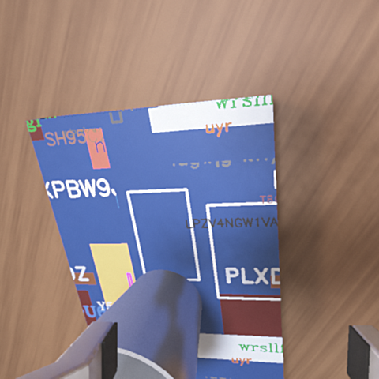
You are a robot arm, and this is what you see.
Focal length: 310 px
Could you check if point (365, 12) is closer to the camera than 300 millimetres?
yes
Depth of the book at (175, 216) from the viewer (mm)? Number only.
213
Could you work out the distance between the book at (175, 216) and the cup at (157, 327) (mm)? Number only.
72
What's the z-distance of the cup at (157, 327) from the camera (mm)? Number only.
172
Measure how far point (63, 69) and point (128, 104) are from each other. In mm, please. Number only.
51
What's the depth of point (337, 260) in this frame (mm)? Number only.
215
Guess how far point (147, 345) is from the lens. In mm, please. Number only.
157
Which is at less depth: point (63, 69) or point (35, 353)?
point (63, 69)
